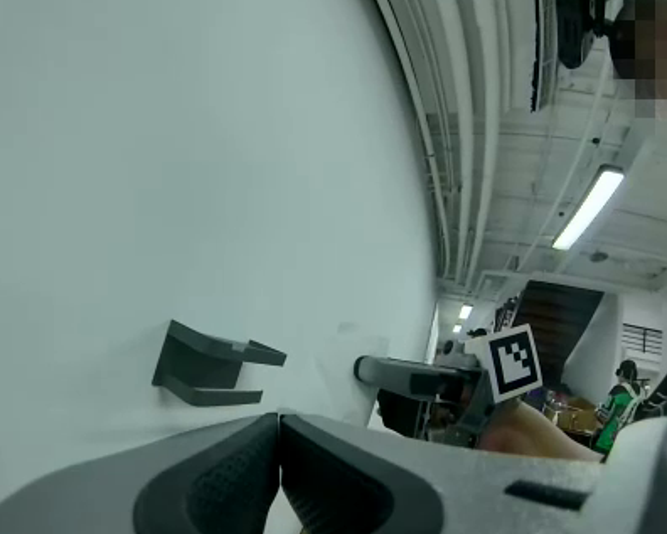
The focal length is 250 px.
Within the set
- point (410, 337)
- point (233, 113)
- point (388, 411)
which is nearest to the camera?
point (388, 411)

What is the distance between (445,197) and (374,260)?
1591 millimetres

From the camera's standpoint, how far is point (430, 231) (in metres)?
2.552

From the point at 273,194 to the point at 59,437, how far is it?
49.6 centimetres

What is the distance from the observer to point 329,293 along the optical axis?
0.710 m

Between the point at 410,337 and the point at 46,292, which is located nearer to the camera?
the point at 46,292

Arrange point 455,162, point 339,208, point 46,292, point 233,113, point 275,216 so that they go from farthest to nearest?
point 455,162 → point 339,208 → point 275,216 → point 233,113 → point 46,292

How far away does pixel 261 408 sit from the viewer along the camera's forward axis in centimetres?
47.9

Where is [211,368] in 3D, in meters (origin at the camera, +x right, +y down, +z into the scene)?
(-0.191, 0.162, 0.352)

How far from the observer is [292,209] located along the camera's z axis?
0.518 meters

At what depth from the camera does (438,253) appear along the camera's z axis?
3.308m

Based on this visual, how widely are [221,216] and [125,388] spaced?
278 millimetres

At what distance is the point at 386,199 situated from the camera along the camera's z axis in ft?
3.703

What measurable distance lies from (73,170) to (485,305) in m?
5.652

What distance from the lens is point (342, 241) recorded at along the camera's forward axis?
759 mm

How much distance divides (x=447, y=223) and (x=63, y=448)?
2.931 metres

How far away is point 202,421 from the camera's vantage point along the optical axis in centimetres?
33.8

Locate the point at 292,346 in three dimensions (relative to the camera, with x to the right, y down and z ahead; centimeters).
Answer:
(-9.2, 18.4, 56.4)

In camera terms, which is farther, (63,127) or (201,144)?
(201,144)

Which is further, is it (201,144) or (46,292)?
(201,144)

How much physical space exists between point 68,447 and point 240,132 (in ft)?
1.674

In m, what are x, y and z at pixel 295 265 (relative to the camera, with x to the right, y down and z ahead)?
(-0.081, -0.004, 0.546)

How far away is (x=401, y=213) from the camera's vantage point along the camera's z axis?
1.400 meters
